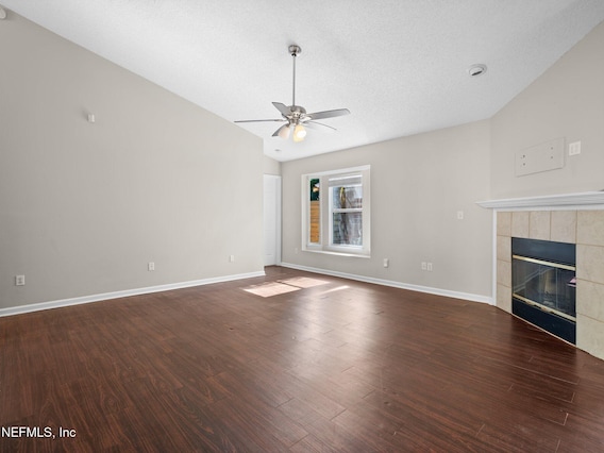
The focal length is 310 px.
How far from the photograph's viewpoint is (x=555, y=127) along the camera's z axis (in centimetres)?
308

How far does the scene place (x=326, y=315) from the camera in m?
3.74

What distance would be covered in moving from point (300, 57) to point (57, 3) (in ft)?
9.26

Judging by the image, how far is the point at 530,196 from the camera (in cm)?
347

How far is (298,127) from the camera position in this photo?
3373 millimetres

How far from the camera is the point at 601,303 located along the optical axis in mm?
2565

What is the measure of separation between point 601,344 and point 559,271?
0.74 meters

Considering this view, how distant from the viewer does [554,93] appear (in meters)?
3.09

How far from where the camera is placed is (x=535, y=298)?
11.2ft

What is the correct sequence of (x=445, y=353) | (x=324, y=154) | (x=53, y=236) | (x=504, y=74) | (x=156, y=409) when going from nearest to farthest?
(x=156, y=409) → (x=445, y=353) → (x=504, y=74) → (x=53, y=236) → (x=324, y=154)

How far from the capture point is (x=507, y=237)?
3855mm

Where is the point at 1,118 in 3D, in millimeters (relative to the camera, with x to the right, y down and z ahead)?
(-3544, -1273, 3657)

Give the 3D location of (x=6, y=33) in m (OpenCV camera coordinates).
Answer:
(-3.51, -2.30, 3.69)

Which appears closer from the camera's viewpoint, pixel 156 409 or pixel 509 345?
pixel 156 409

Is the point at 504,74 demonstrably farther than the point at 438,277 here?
No

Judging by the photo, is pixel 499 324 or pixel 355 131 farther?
pixel 355 131

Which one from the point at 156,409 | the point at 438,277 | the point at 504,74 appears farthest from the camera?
the point at 438,277

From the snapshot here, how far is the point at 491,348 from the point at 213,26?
13.8 ft

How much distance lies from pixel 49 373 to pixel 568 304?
4.44 m

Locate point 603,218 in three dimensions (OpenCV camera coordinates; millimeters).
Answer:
(2444, -65, 2569)

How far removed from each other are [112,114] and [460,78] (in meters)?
4.56

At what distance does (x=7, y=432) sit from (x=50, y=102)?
3.90m

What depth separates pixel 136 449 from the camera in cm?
155
